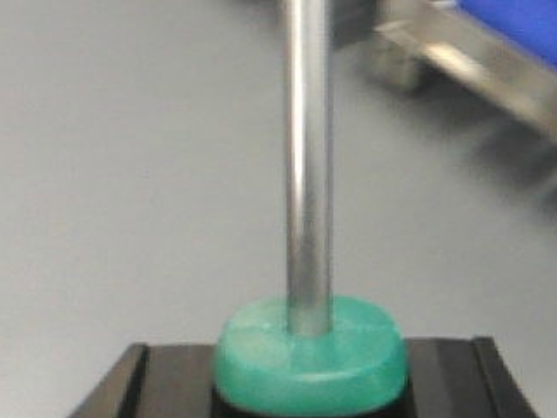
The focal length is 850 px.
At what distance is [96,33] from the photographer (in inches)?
76.82

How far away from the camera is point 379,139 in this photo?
1742 mm

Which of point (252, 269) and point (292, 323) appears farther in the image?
point (252, 269)

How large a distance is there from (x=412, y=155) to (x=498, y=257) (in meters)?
0.292

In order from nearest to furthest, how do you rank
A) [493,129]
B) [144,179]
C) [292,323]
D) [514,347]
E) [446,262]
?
[292,323] < [514,347] < [446,262] < [144,179] < [493,129]

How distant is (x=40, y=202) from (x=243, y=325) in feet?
5.043

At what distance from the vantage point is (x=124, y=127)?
1.742m

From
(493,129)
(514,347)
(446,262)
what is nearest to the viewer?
(514,347)

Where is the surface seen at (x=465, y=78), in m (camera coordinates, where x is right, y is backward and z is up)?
(0.319, -1.442, 0.222)

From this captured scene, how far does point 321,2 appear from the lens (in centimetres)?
10.4

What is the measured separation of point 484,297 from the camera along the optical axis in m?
1.476

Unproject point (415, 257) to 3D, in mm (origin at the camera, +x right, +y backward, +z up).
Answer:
(247, -1534, -87)

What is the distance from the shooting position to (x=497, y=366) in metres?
0.113

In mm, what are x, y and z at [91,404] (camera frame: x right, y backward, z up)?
(-23, -107, -24)

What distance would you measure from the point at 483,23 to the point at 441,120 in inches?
15.84

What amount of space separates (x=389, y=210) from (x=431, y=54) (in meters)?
0.307

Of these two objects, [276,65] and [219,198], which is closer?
[219,198]

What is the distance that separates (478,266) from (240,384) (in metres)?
1.461

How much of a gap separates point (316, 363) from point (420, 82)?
179.8 cm

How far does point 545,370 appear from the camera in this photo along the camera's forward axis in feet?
4.534

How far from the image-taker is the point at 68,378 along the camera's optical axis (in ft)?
4.407

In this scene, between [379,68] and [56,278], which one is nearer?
[56,278]

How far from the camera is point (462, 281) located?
59.02 inches
